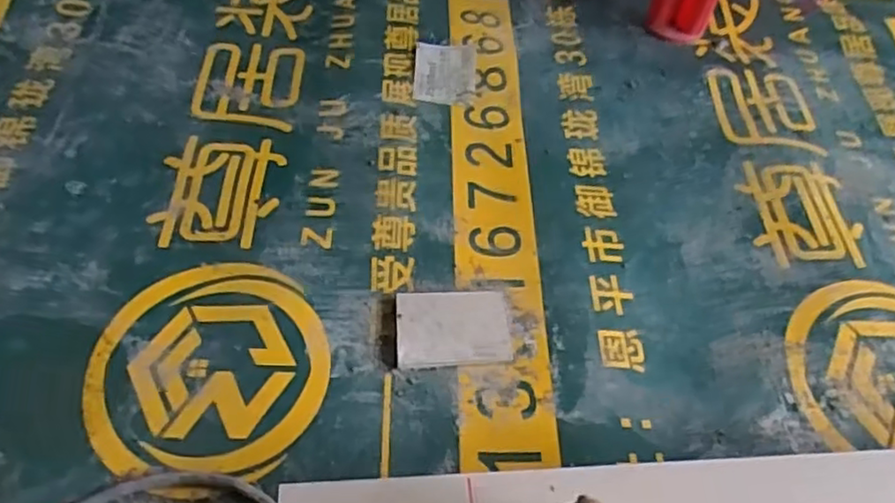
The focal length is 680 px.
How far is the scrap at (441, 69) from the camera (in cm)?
65.7
